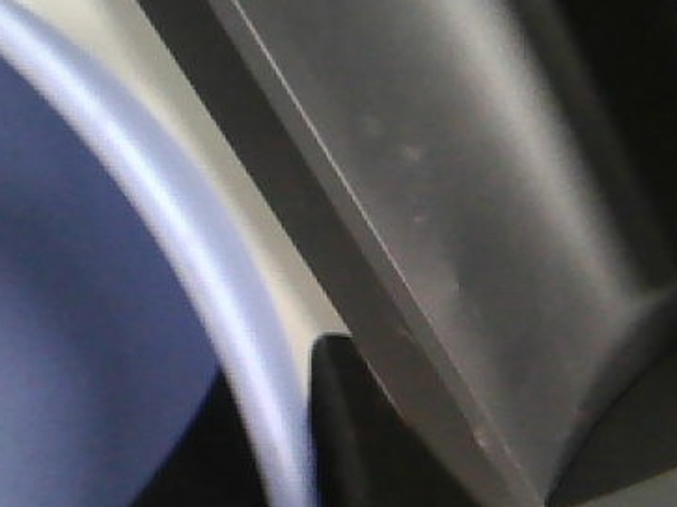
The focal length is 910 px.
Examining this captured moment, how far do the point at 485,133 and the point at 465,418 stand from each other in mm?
97

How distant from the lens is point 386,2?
28.3 cm

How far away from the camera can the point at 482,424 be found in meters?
0.32

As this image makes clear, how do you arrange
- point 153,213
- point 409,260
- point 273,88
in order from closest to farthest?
point 153,213 → point 273,88 → point 409,260

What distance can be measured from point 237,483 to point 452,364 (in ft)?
0.78

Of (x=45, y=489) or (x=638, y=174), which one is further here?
(x=638, y=174)

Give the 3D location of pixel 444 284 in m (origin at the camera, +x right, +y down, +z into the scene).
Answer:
(0.036, 0.010, 0.314)

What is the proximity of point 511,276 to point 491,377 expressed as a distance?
1.37 inches

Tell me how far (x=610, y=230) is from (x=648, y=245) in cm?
1.4

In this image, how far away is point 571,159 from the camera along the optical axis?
321mm

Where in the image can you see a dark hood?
(435, 103)

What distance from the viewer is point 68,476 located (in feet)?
0.52

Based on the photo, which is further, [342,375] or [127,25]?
[127,25]

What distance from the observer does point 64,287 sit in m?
0.15

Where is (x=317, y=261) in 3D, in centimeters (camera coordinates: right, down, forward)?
(-0.7, 0.3, 29.0)

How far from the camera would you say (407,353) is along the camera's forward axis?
309mm

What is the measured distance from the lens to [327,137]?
281 mm

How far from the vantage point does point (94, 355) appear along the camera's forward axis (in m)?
0.16
